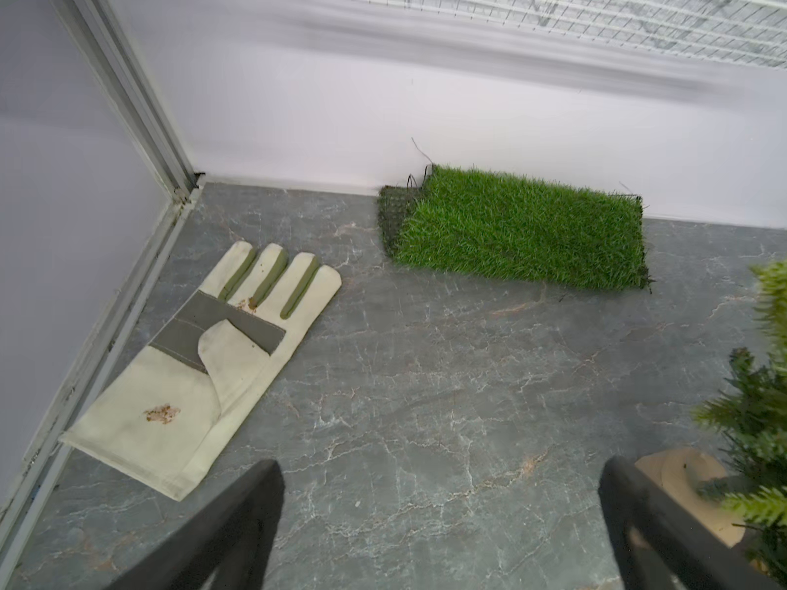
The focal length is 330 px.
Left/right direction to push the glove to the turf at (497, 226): right.
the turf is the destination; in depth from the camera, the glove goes farther
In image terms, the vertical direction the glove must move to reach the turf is up.
